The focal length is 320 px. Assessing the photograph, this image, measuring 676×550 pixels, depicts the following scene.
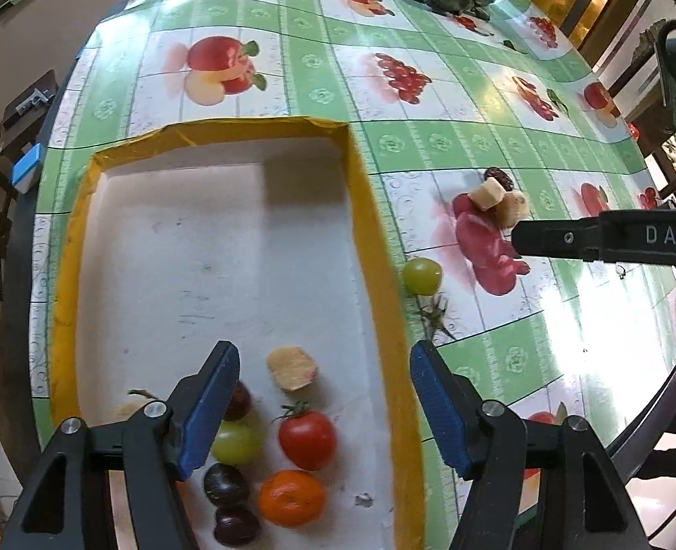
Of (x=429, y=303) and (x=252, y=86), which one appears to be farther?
(x=252, y=86)

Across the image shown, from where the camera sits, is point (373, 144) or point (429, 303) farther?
point (373, 144)

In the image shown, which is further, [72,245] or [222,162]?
[222,162]

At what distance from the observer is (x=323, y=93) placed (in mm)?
260

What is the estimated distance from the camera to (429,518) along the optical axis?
6.25 inches

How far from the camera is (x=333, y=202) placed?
0.705 ft

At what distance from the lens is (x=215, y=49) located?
0.23 m

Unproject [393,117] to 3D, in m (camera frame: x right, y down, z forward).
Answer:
(0.052, -0.143, 0.260)

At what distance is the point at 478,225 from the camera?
235mm

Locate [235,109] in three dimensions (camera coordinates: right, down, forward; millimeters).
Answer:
(-86, -140, 230)

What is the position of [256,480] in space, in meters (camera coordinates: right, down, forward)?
(-0.046, 0.121, 0.153)

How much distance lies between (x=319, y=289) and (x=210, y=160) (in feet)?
0.39

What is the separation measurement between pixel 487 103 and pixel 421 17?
0.22 m

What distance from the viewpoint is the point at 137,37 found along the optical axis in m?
0.20

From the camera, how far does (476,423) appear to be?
0.07m

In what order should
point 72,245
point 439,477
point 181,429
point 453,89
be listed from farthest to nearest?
point 453,89 > point 439,477 > point 72,245 > point 181,429

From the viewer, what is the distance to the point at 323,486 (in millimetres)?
158

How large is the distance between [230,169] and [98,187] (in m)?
0.10

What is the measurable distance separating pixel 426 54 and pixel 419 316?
32.5cm

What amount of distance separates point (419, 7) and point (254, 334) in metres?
0.55

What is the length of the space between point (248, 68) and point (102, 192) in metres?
0.17

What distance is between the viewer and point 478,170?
0.26 metres

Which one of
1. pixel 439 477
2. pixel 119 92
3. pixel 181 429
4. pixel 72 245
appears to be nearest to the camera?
pixel 181 429
